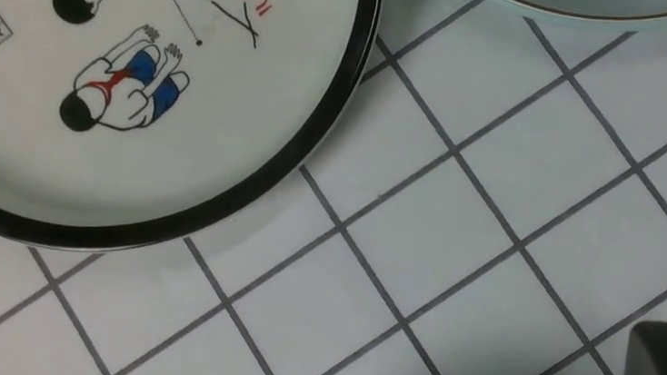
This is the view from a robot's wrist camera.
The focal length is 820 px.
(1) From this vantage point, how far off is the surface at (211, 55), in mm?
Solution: It's roughly 291 mm from the lens.
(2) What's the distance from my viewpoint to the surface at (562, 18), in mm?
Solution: 262 mm.
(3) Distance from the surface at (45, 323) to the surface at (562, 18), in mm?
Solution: 205 mm or so.
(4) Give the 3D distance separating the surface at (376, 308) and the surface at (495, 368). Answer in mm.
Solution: 45 mm or so.
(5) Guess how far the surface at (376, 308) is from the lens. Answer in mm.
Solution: It's about 281 mm away.
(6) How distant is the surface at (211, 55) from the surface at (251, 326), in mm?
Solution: Estimated: 96 mm.
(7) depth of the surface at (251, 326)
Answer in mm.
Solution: I'd say 286 mm.
